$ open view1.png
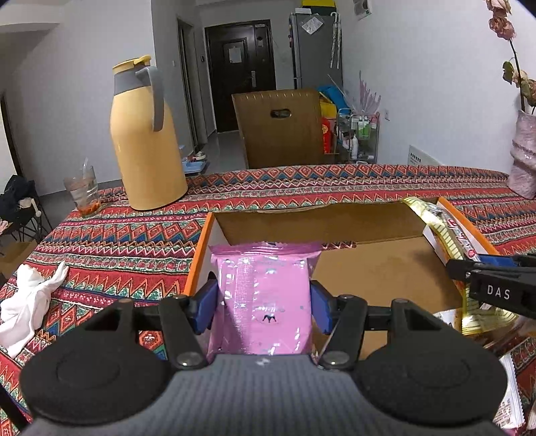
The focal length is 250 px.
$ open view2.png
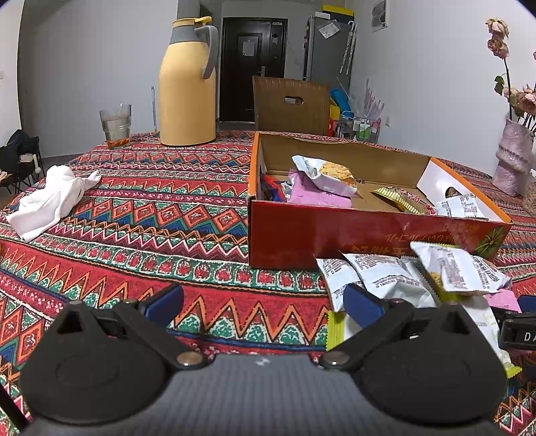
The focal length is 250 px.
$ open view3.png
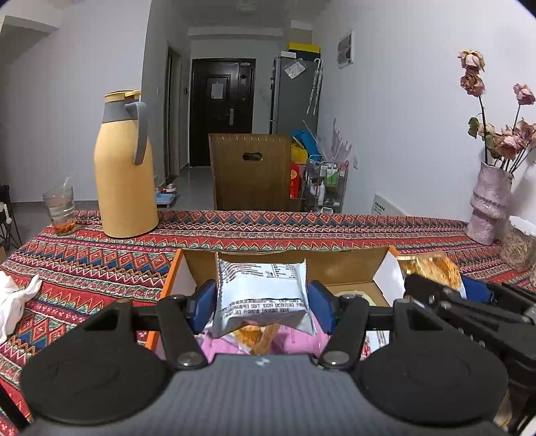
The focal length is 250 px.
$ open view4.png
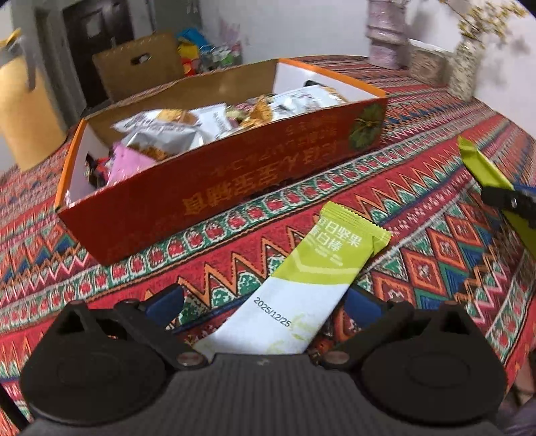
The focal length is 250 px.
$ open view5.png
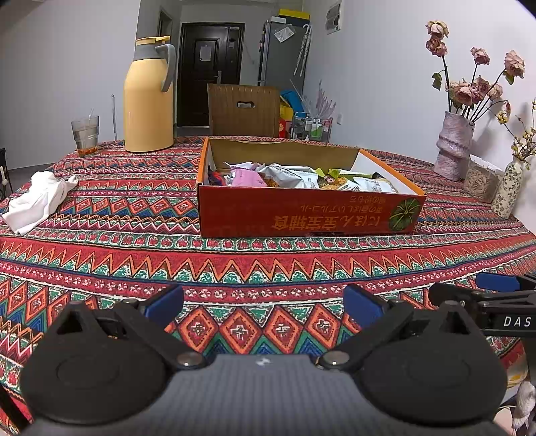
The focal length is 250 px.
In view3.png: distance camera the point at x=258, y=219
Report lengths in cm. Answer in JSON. {"result_cm": 60.5}
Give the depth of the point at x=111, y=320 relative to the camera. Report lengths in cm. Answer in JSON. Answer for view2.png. {"result_cm": 7.9}
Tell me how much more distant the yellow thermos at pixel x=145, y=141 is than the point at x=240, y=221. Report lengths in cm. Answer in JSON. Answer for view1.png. {"result_cm": 10.1}
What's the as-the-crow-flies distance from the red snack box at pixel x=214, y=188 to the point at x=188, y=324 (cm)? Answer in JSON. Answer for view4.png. {"result_cm": 10.0}
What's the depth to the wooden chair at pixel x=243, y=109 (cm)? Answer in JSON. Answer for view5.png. {"result_cm": 118.1}
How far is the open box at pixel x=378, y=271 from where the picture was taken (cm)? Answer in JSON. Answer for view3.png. {"result_cm": 38.0}
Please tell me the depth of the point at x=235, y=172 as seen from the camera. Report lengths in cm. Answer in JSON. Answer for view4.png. {"result_cm": 18.6}
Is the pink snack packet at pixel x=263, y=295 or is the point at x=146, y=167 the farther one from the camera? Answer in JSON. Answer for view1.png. {"result": "point at x=146, y=167"}
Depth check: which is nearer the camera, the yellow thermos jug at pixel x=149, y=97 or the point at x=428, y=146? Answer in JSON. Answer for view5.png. {"result": "yellow thermos jug at pixel x=149, y=97"}
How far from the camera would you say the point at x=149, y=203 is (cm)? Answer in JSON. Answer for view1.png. {"result_cm": 47.3}
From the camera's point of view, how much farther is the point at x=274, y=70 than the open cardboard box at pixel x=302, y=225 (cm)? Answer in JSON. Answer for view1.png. {"result_cm": 361.2}
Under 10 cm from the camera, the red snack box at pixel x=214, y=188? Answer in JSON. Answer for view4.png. {"result": false}
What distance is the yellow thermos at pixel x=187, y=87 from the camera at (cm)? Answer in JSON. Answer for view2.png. {"result_cm": 46.6}
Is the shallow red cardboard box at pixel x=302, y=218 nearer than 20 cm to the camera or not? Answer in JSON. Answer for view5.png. {"result": false}
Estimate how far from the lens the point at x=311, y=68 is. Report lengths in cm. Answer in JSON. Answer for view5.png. {"result_cm": 247.5}
